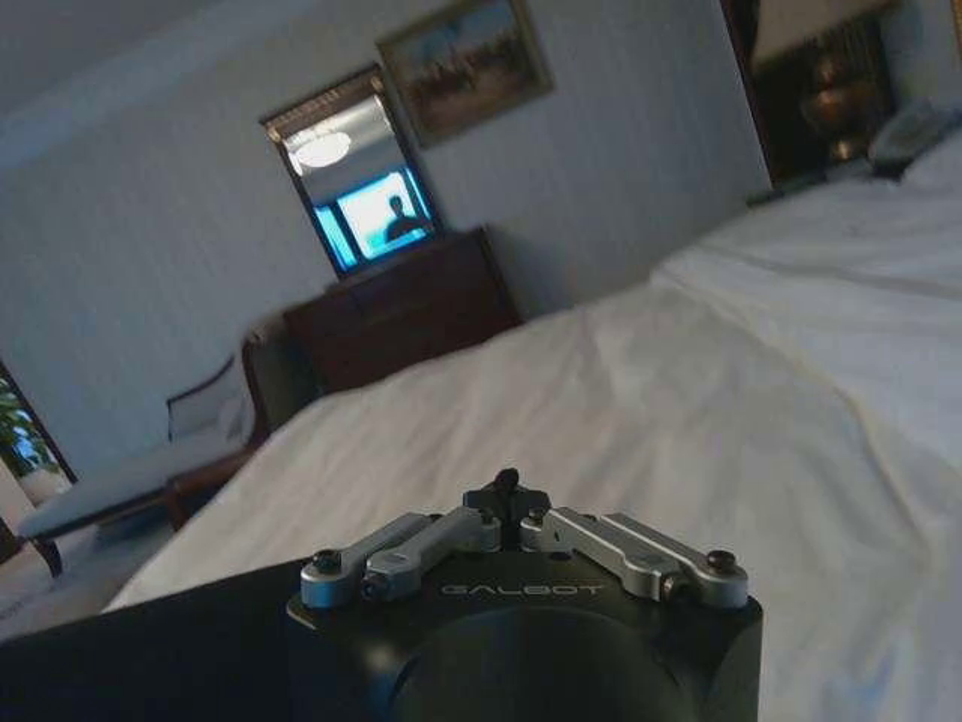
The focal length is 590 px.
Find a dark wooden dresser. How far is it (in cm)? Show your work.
Position in the image: (436, 300)
Endpoints: (306, 351), (500, 273)
Span in the image = √((500 - 306)² + (351 - 273)²) = 209 px
Physical span ≈ 111.4 cm
Distance from the camera = focal length · physical span / span in the image = 590 · 111.4 / 209 = 314.5 cm
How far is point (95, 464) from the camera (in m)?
3.967
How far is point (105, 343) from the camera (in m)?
3.742
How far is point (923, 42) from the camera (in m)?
1.834
